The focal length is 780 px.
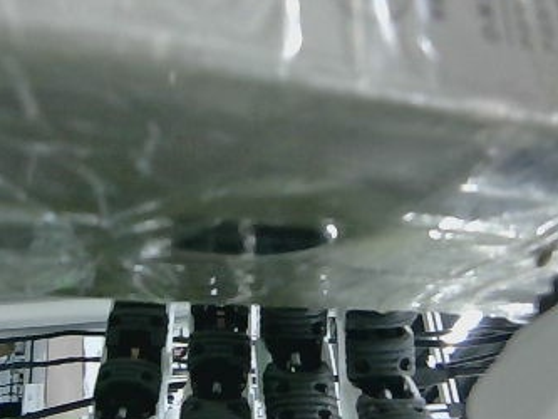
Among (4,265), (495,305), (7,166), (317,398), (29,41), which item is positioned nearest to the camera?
(29,41)

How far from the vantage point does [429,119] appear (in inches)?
3.62

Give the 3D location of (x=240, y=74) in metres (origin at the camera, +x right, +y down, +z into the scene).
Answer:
(-0.004, -0.015, 0.084)

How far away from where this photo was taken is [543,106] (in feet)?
0.305

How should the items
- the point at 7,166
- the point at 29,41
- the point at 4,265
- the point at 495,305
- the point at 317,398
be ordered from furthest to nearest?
the point at 317,398 → the point at 495,305 → the point at 4,265 → the point at 7,166 → the point at 29,41

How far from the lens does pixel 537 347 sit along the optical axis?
0.272ft

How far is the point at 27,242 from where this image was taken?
0.122 meters

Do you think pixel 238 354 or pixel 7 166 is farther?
pixel 238 354

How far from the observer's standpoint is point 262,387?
0.632 feet

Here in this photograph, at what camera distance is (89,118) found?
9.0cm

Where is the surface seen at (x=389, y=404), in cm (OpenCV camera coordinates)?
(2.6, 4.6, 18.6)

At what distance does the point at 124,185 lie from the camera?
0.105 meters

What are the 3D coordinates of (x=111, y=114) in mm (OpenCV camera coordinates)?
(-20, -11, 89)

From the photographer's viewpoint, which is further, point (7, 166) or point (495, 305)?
point (495, 305)

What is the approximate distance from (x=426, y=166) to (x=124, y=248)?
51 mm

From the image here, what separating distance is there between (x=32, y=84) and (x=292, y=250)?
5.9 centimetres

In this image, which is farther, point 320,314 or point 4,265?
point 320,314

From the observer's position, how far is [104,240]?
0.123 m

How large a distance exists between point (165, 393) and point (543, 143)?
4.76 inches

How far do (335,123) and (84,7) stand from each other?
32mm

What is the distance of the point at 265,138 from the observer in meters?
0.096
